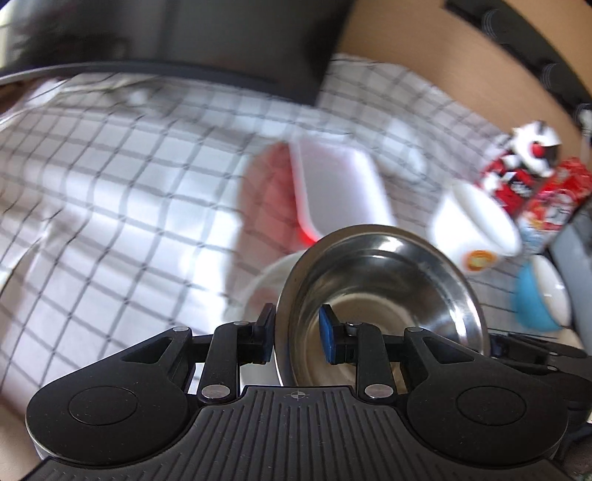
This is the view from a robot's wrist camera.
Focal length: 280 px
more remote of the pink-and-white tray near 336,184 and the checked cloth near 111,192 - The pink-and-white tray.
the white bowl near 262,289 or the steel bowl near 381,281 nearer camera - The steel bowl.
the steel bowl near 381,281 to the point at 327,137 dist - 281 millimetres.
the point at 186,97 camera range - 381 millimetres.
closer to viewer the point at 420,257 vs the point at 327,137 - The point at 420,257.
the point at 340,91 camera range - 370 millimetres.
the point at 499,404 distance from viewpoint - 45 millimetres.
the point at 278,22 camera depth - 241 millimetres.
